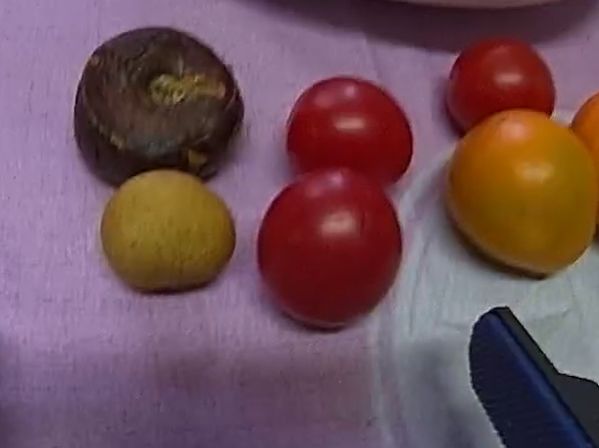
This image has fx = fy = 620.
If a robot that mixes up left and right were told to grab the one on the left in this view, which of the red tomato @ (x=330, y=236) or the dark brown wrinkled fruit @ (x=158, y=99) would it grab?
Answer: the red tomato
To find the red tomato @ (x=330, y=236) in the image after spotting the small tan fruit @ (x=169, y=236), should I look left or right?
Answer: right
